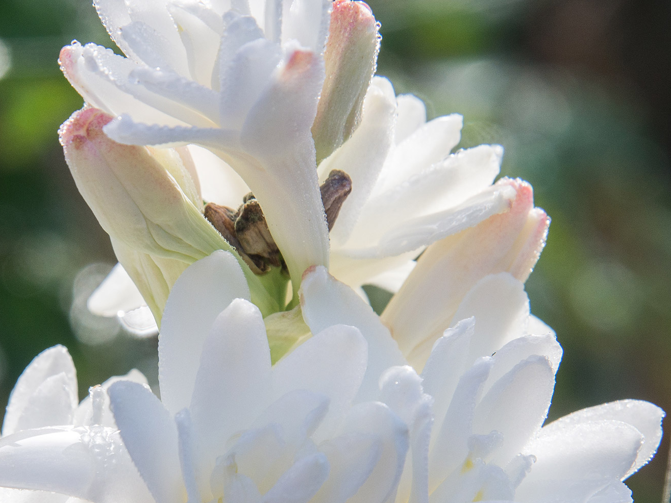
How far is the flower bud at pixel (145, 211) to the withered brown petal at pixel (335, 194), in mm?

Roughly 19 millimetres.

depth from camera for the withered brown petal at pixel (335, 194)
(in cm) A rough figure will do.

Looks like 16 centimetres.

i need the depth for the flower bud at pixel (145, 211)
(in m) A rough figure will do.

Approximately 0.15 metres.

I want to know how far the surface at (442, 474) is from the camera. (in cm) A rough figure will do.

About 14 centimetres from the camera.

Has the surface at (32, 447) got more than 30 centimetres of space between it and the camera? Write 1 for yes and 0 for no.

0

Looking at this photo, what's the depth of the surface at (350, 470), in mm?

The camera is 133 millimetres from the surface at (350, 470).

